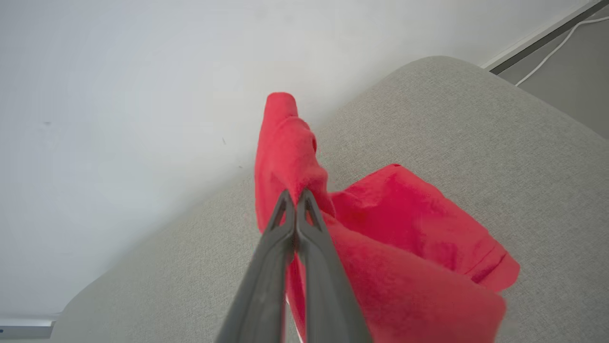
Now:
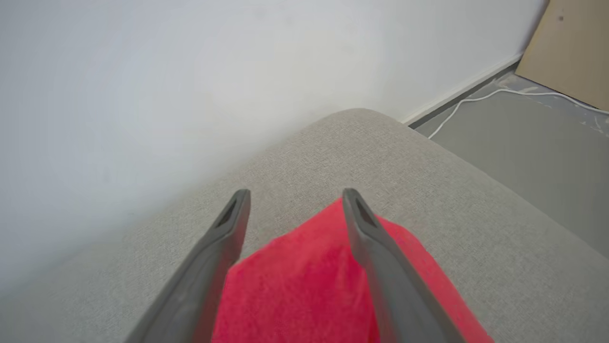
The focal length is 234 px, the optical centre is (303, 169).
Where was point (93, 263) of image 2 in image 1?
[228, 198]
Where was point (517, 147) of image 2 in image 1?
out of view
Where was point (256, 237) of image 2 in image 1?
[335, 178]
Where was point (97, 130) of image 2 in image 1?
[216, 106]
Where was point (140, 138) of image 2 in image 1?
[244, 109]
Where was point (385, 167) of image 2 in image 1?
[452, 116]
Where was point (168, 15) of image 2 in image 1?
[255, 5]
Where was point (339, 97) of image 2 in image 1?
[413, 46]
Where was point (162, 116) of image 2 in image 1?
[258, 89]
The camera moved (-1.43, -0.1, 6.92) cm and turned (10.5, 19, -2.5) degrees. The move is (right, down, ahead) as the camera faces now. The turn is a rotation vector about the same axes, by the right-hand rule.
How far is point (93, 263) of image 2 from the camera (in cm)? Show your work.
In image 1: (228, 198)
Lens distortion: too large to triangulate
Estimated depth ≈ 27.6 cm
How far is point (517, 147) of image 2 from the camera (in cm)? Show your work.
In image 1: out of view, so can't triangulate
Estimated depth ≈ 65.6 cm
